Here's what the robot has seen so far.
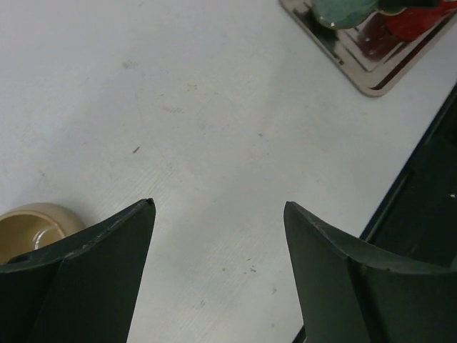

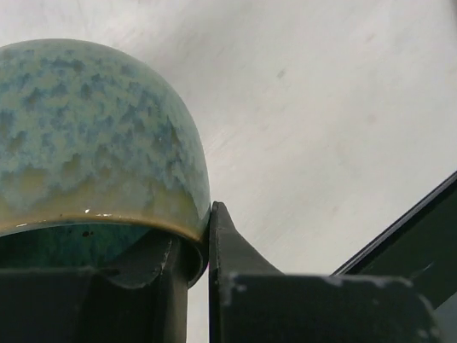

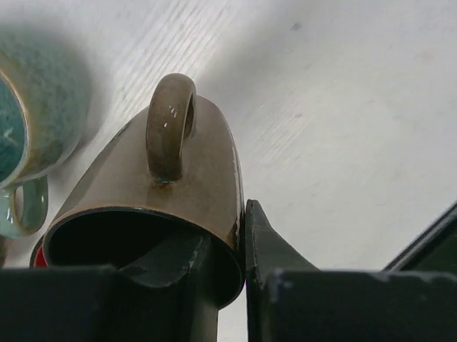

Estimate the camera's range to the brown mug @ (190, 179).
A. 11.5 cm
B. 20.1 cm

A

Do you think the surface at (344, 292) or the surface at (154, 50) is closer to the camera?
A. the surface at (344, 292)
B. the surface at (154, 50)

A

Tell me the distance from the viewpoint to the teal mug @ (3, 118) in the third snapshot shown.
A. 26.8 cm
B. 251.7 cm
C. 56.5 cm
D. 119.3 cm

A

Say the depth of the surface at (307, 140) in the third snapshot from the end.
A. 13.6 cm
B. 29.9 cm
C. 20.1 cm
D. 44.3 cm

D

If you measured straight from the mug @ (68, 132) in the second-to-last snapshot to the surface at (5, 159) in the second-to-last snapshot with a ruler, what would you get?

1.6 cm

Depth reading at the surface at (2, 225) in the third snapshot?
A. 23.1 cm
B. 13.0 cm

A

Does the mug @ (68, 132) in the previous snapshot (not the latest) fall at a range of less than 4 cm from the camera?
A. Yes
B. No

B

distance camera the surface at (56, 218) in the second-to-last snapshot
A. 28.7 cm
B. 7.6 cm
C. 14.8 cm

B

